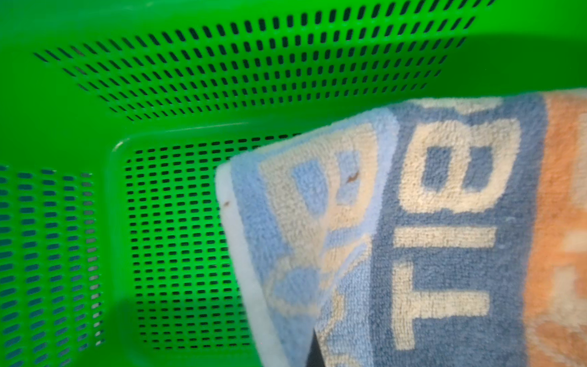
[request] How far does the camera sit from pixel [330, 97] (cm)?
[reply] Looks like 18cm.
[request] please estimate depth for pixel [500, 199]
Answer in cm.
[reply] The depth is 10cm.
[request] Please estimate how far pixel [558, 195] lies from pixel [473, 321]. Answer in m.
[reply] The distance is about 0.06m.
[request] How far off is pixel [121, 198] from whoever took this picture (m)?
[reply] About 0.21m from the camera.
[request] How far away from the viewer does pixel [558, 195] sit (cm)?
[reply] 9cm, roughly.
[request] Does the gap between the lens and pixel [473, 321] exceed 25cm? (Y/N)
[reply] N.
